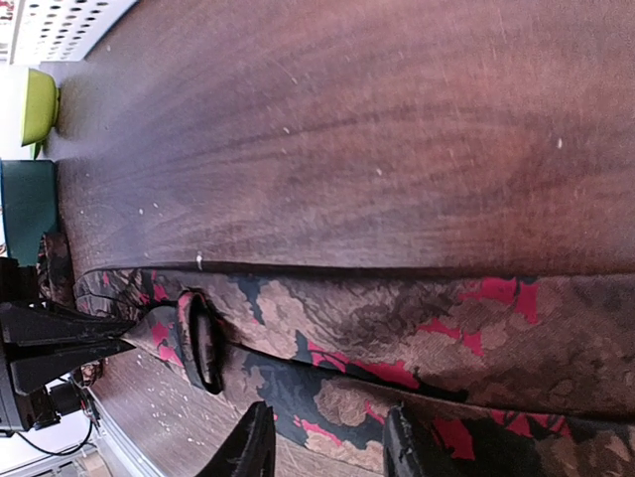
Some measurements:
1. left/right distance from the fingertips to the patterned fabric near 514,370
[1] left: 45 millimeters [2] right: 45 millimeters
2
